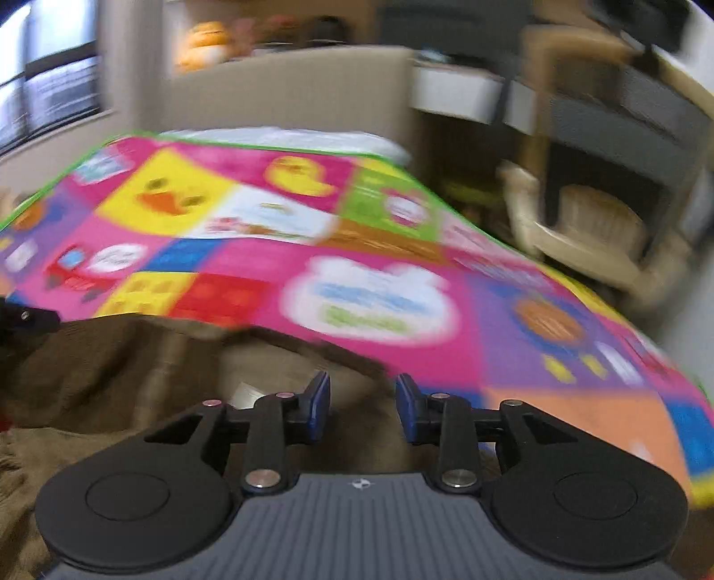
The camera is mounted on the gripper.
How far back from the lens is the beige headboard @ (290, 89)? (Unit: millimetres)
roughly 1051 millimetres

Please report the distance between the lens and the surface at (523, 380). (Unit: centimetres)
roughly 23 centimetres

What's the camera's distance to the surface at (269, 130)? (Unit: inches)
roughly 43 inches

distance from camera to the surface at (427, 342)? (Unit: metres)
roughly 0.26 metres

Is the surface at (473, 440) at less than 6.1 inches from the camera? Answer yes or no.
yes

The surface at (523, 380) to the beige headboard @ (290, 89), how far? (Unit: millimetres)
roughly 1259 millimetres

